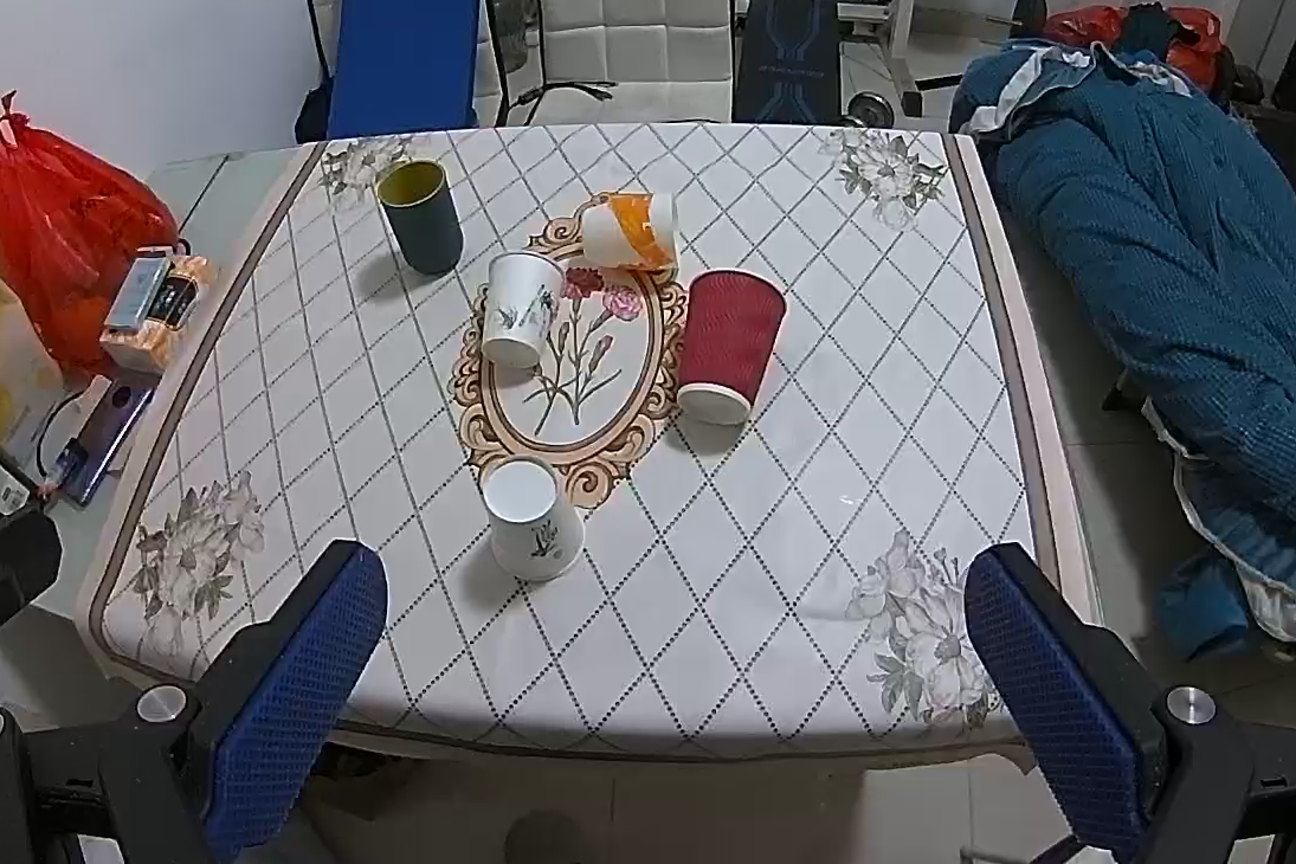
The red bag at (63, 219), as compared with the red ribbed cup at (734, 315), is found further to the left in the image.
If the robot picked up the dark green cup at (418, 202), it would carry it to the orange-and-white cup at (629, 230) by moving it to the right in the frame.
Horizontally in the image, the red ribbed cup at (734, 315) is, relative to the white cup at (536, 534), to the right.
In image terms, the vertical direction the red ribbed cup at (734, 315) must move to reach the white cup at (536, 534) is down.
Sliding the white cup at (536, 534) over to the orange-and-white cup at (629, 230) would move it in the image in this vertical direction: up.
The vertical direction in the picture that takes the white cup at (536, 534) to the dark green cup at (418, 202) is up.
